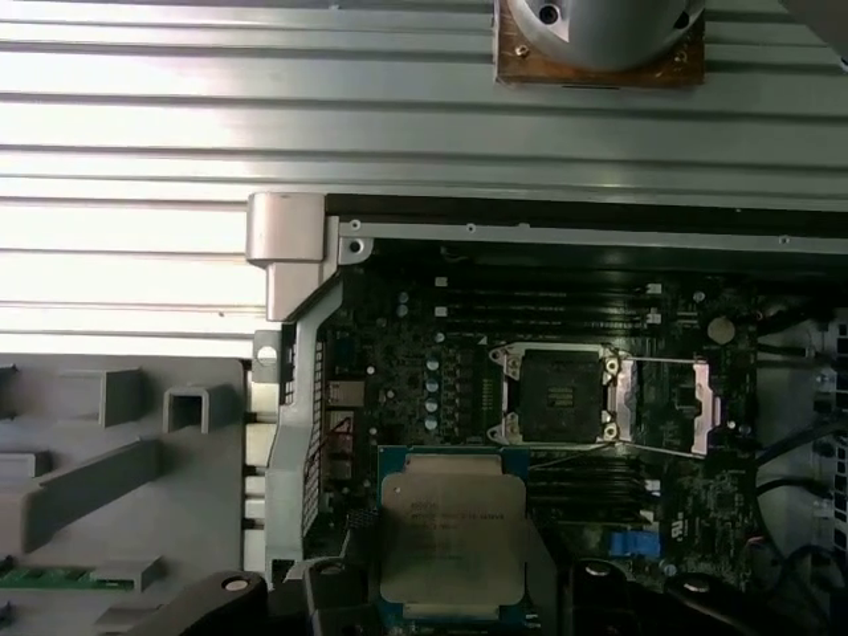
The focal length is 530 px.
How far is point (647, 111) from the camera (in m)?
0.404
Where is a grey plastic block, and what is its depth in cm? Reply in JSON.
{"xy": [119, 390], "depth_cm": 36.4}
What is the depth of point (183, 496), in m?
0.387
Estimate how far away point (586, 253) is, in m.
0.275
